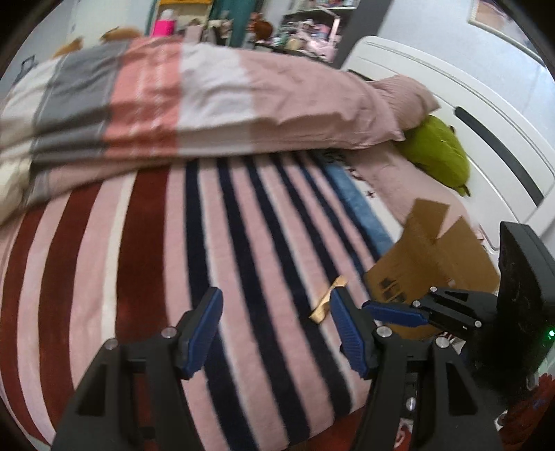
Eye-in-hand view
[request] which of the surface at <267, 404> and the surface at <203, 309> does the camera see from farther away
Use a full sentence.
[reply] Between the surface at <267, 404> and the surface at <203, 309>, the one lying at greater depth is the surface at <267, 404>.
[request] what's the real distance the surface at <369, 175> to the surface at <285, 290>
Use a full sentence.
[reply] The surface at <369, 175> and the surface at <285, 290> sit about 17.9in from each other.
[request] Depth of the surface at <285, 290> from the viewer? Use a full sentence.
[reply] The picture puts the surface at <285, 290> at a depth of 12.0in.
[request] need distance the surface at <360, 253> to the surface at <163, 155>
Use a full sentence.
[reply] The estimated distance from the surface at <163, 155> to the surface at <360, 253> is 17.5in.
[request] Which is at less depth: the surface at <151, 85> or the surface at <369, 175>? Use a full sentence.
[reply] Checking the surface at <151, 85> against the surface at <369, 175>, the one with less depth is the surface at <151, 85>.
